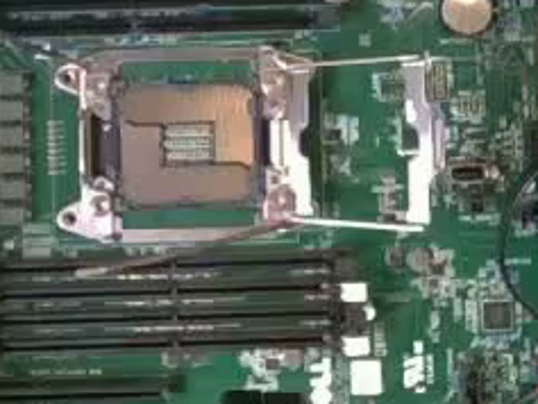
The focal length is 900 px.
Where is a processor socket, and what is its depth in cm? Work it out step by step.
Location: (180, 135)
Endpoints: (81, 146), (299, 143)
Apparent span = sqrt((299 - 81)**2 + (146 - 143)**2) = 218 px
Physical span ~ 8.6 cm
Depth = focal length * physical span / apparent span = 900 * 8.6 / 218 = 35.5 cm
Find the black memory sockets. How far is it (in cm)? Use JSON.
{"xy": [150, 303], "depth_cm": 35.2}
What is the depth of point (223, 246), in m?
0.353
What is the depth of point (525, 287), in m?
0.354
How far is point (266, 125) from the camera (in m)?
0.354
